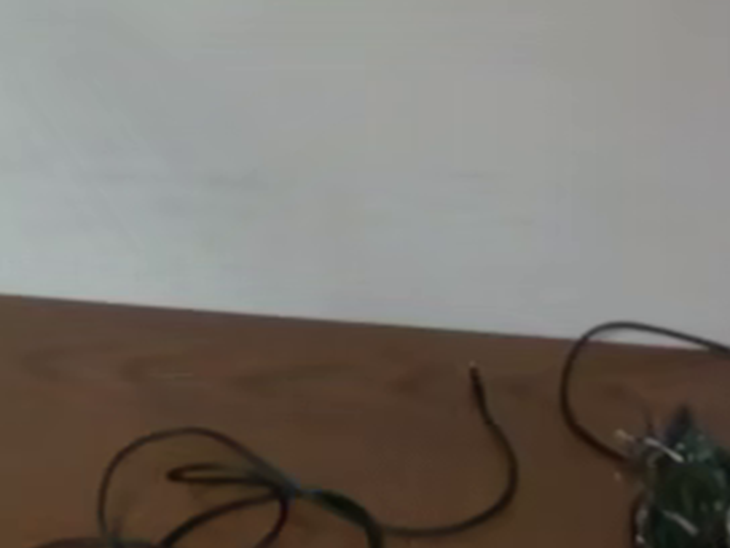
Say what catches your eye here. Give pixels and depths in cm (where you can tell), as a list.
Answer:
- looped cable (234, 525)
- white wall (194, 116): 75.3 cm

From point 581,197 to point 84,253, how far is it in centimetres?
45.5

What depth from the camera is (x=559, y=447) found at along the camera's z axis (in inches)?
28.35

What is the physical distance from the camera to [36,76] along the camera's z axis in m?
0.736

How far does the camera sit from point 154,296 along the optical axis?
2.766ft

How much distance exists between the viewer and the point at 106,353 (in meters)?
0.777

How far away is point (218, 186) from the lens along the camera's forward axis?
2.575 feet

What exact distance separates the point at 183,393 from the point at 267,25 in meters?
0.318

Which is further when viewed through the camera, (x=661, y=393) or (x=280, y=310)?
(x=280, y=310)

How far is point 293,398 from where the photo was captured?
743mm

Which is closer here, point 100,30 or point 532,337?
point 100,30

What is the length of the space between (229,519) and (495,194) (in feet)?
1.170

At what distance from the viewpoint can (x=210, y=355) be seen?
0.786 m

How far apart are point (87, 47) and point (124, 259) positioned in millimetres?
211

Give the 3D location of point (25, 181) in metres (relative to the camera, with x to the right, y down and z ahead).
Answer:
(-0.323, -0.088, 0.786)

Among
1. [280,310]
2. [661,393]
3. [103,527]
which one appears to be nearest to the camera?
[103,527]

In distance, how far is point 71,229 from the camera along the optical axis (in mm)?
811

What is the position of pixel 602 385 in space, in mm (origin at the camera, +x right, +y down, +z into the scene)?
(192, 92, 794)
